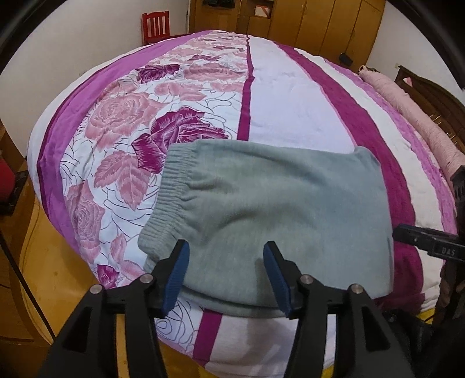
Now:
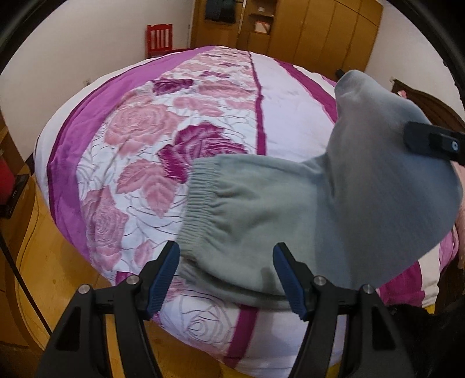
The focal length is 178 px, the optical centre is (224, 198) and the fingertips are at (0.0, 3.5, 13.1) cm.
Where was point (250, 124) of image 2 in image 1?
[234, 107]
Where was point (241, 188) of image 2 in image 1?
[217, 179]
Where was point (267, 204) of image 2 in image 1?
[246, 197]
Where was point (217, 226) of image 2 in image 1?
[186, 222]
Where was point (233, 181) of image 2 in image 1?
[209, 171]
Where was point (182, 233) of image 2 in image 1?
[149, 228]
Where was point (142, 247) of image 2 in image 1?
[117, 241]
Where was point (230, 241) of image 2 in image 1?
[199, 239]
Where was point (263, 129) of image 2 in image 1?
[248, 111]
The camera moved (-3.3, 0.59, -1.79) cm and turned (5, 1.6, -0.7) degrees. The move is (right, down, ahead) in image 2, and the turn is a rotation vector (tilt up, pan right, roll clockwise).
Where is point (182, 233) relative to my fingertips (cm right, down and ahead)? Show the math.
Match in image 1: (149, 228)
Lens distortion: too large to triangulate
Depth by eye ≈ 15.1 cm
Right of the camera = (x - centre x) · depth / focal length = (182 - 224) · 15.1 / 178 = -3.6 cm
Down from the camera = (y - centre y) · depth / focal length = (233 - 198) · 15.1 / 178 = 3.0 cm
Offset = (right, down, depth) - fingertips = (-3.6, 3.0, 15.1) - (0.0, 3.5, 13.1) = (-3.6, -0.5, 2.0) cm
Between the fingers? no
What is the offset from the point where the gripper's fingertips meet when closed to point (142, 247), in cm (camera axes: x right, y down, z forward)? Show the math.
Match in image 1: (117, 241)
Lens distortion: too large to triangulate
Depth by eye ≈ 17.7 cm
Right of the camera ≈ -9.0 cm
Down from the camera ≈ 5.4 cm
Offset = (right, down, depth) - fingertips = (-9.0, 5.4, 17.7) - (0.0, 3.5, 13.1) = (-9.0, 1.9, 4.6) cm
Between the fingers? no
